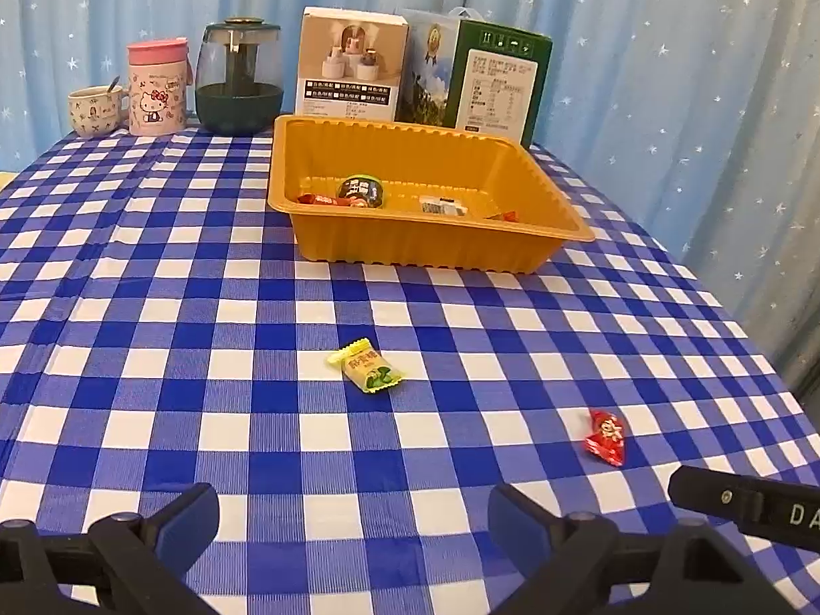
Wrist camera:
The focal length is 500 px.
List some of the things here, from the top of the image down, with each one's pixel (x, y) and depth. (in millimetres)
white cardboard box: [350, 63]; 552 mm
green box: [460, 72]; 497 mm
pink thermos: [160, 73]; 565 mm
dark green electric kettle: [239, 91]; 613 mm
white patterned mug: [94, 111]; 581 mm
orange plastic basket: [517, 217]; 461 mm
yellow candy: [359, 361]; 311 mm
red candy: [606, 440]; 280 mm

